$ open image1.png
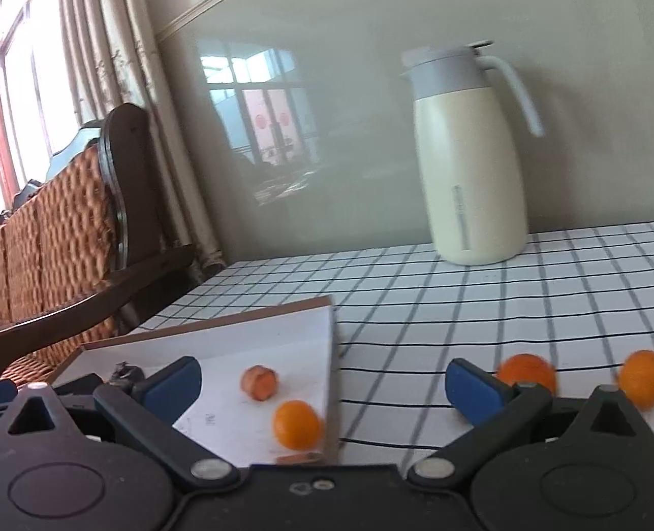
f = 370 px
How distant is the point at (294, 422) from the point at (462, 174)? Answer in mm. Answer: Somewhere around 334 mm.
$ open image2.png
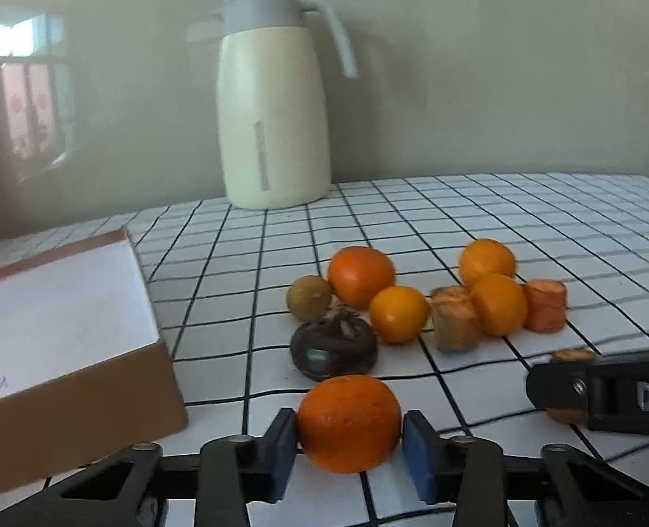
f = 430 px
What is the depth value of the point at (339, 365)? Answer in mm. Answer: It's roughly 197 mm from the lens.
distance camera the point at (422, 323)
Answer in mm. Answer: Somewhere near 222 mm.
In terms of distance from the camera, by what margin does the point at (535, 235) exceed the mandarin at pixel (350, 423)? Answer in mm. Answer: About 242 mm further away.
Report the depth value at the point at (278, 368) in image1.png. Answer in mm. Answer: 347 mm, roughly.
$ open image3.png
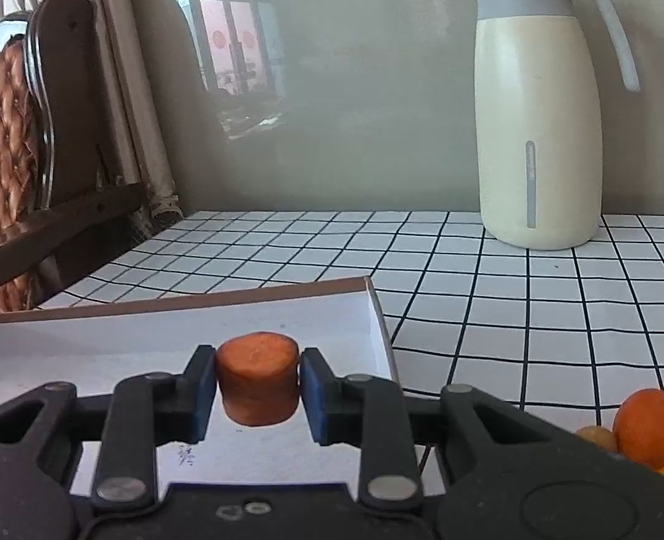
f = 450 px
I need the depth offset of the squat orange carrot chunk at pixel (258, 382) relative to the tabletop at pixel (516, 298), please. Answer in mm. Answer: Just about -227 mm.
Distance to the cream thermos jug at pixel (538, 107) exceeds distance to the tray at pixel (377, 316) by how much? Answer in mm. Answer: 94 mm behind.
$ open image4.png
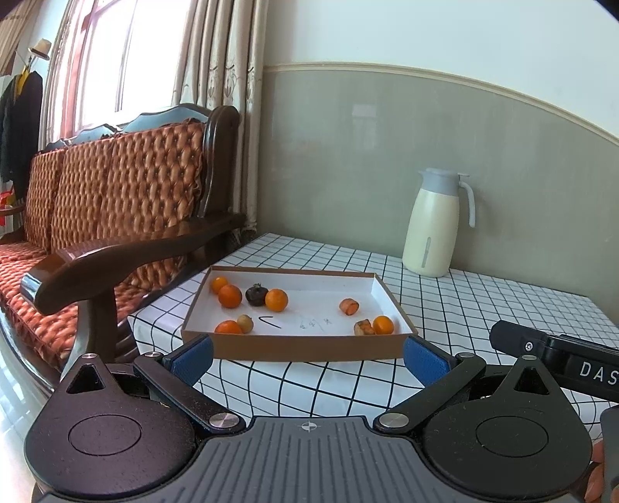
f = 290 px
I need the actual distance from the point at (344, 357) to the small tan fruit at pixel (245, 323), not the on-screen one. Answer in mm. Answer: Around 154 mm, point to point.
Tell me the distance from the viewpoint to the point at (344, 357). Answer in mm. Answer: The point at (344, 357) sits about 391 mm away.
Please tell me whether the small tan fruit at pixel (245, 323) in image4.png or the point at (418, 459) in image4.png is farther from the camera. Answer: My answer is the small tan fruit at pixel (245, 323) in image4.png.
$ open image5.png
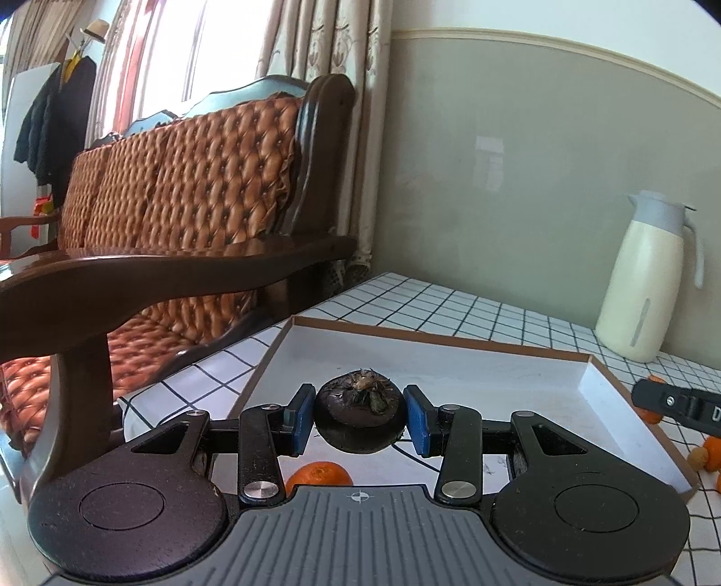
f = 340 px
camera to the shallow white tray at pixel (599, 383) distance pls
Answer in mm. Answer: Maybe 288 mm.
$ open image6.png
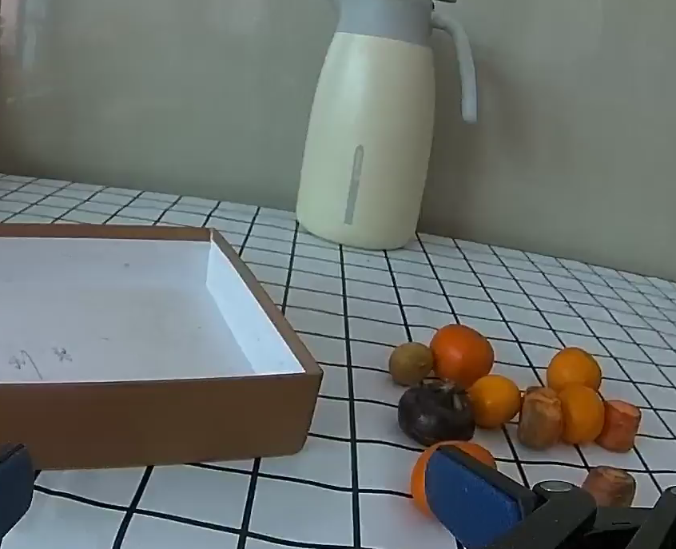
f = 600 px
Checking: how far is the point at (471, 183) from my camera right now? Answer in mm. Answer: I'd say 736 mm.
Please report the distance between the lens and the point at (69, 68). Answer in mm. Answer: It's about 678 mm away.
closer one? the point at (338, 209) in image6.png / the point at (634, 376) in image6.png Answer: The point at (634, 376) in image6.png is the nearer one.
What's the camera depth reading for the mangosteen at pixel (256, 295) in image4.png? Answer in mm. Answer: About 500 mm.
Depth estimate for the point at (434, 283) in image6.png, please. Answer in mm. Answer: Estimated at 561 mm.
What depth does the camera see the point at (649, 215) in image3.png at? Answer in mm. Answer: Around 468 mm.
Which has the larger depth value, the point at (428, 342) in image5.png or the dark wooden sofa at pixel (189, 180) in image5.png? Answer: The dark wooden sofa at pixel (189, 180) in image5.png is further away.
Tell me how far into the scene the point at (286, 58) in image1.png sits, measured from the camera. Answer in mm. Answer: I'd estimate 602 mm.
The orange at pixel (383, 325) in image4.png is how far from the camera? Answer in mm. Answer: It's about 444 mm away.
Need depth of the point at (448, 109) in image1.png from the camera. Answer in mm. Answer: 405 mm.
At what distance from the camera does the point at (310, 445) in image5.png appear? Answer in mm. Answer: Looks like 227 mm.
